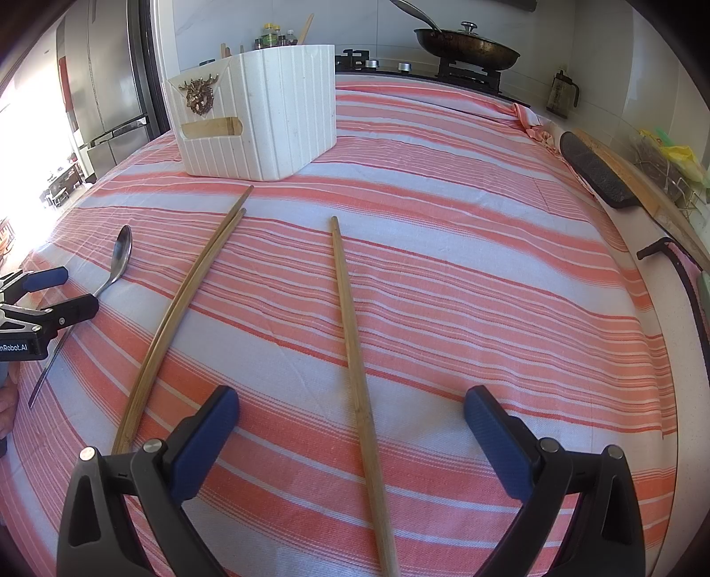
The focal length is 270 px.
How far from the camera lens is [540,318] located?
0.428 ft

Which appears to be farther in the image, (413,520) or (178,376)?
(178,376)

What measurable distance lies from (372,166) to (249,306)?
177mm

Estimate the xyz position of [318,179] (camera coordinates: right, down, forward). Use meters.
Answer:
(-0.028, -0.110, 0.217)

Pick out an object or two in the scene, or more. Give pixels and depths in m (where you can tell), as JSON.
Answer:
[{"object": "dark board", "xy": [595, 173]}, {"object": "single chopstick", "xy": [355, 355], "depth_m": 0.121}, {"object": "pan", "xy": [466, 47]}]

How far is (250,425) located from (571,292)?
20.5 cm

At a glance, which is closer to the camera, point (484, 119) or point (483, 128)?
point (483, 128)

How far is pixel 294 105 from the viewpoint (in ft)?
0.597

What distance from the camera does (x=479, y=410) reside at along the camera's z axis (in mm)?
90

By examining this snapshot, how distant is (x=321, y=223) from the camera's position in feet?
0.582

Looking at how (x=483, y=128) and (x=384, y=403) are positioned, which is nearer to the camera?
(x=384, y=403)

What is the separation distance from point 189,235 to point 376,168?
172mm

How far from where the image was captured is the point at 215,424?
0.082 metres

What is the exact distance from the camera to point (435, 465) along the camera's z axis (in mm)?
91

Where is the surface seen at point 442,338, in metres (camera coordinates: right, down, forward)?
(0.045, 0.016, 0.126)

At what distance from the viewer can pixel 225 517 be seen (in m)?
0.076

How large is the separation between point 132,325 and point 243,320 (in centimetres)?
8.0

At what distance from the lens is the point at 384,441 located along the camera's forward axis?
99 millimetres
